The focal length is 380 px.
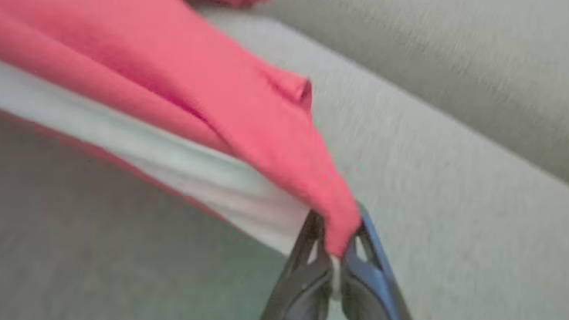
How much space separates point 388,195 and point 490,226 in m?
0.068

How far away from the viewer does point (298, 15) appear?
40.1cm

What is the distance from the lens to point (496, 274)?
0.188 metres

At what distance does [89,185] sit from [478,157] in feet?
0.751

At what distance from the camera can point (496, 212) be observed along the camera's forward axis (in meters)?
0.218

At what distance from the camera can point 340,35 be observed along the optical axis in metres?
0.396

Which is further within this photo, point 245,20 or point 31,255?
point 245,20

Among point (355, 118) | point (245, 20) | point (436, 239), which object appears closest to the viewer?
point (436, 239)

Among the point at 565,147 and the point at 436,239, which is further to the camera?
the point at 565,147

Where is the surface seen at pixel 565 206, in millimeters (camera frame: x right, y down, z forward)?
(201, 33, 249)

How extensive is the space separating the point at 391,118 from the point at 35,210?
0.194 metres

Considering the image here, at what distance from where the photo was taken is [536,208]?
0.771 ft

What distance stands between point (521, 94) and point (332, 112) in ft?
0.850

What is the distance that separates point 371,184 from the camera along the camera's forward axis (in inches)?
7.92

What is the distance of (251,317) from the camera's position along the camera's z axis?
0.481 feet

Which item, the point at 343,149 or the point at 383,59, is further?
the point at 383,59

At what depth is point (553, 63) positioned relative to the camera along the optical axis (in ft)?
1.271

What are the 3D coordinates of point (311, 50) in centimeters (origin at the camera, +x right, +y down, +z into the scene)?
(2.0, -7.8, 27.9)

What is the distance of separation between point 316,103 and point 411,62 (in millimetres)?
200

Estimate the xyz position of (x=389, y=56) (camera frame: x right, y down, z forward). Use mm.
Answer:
(108, -106, 389)

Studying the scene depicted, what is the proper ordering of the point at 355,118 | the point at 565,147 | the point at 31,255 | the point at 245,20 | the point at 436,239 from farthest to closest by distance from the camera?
the point at 565,147 > the point at 245,20 > the point at 355,118 > the point at 436,239 > the point at 31,255

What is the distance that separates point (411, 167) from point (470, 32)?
242 millimetres

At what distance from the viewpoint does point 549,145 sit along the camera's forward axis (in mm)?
375
